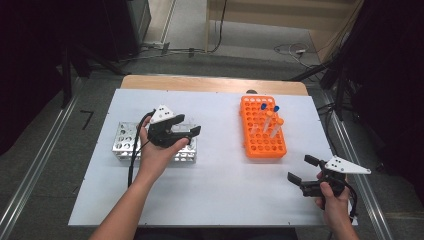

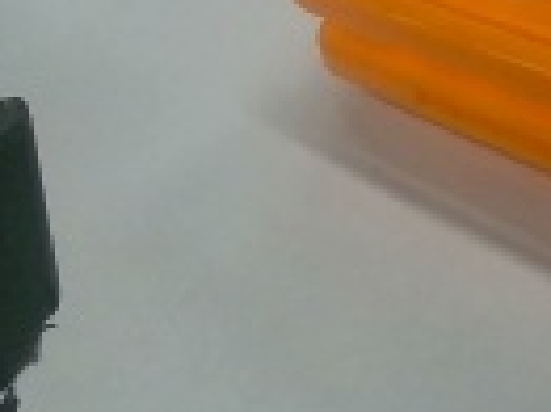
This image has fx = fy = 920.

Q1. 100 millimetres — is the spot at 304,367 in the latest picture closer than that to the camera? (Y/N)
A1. N

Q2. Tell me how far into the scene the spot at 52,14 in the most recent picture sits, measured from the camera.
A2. roughly 317 millimetres

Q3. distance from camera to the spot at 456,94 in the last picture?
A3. roughly 201 millimetres

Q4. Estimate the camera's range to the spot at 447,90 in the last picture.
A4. roughly 202 millimetres

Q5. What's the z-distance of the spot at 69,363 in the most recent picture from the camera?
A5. roughly 214 millimetres

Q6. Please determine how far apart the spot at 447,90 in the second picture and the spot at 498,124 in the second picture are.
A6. roughly 15 millimetres

